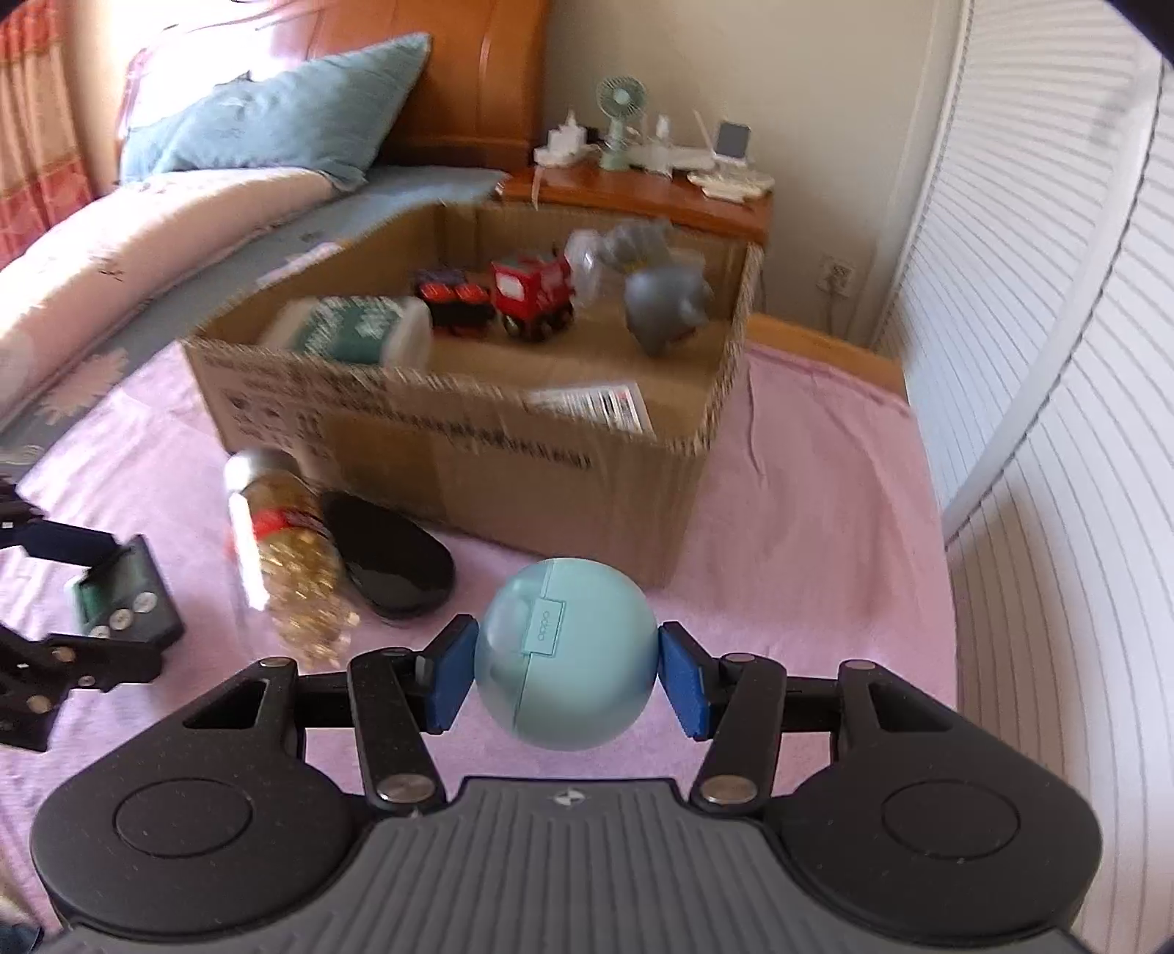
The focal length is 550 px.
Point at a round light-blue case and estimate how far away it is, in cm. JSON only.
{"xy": [564, 654], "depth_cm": 11.9}
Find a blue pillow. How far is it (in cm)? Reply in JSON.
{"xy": [270, 119], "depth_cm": 77.9}
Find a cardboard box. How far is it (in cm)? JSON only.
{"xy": [513, 455], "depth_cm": 18.6}
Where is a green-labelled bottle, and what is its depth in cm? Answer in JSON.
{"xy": [352, 331], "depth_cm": 24.5}
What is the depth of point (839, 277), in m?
1.09
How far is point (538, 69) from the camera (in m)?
0.84
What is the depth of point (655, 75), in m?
0.89
